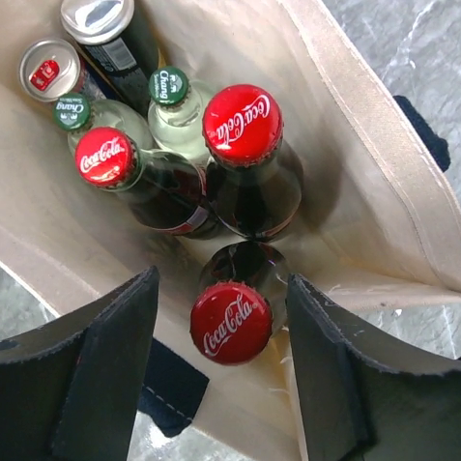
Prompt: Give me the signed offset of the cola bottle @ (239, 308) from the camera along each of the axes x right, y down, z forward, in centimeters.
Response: (0.1, 2.4, 12.1)

